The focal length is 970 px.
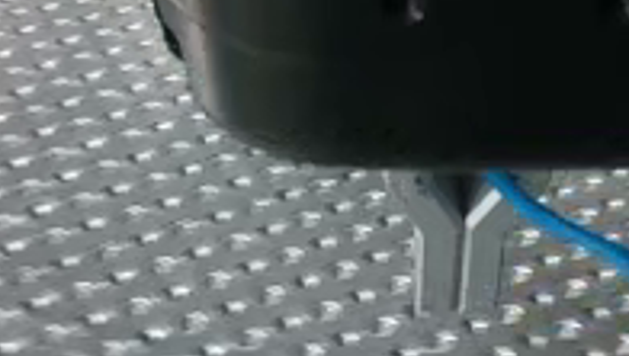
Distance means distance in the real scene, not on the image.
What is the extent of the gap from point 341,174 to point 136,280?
0.304ft

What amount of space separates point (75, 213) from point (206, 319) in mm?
70

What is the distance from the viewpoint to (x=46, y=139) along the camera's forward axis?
393mm

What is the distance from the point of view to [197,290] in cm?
33.6

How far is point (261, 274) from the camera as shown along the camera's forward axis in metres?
0.343

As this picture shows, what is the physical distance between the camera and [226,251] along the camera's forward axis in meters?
0.351

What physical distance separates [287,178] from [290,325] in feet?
0.238

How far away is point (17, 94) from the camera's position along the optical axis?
415mm

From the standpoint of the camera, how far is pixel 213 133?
399 millimetres

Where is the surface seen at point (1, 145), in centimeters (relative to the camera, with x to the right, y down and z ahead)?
(-12.1, -1.2, 38.9)

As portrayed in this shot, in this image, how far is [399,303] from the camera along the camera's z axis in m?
0.335

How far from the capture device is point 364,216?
14.43 inches

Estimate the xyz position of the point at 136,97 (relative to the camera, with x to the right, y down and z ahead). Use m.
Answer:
(-0.074, -0.033, 0.415)

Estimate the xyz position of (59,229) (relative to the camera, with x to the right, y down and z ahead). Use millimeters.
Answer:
(-91, 19, 356)

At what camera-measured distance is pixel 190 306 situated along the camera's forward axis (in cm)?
33.1
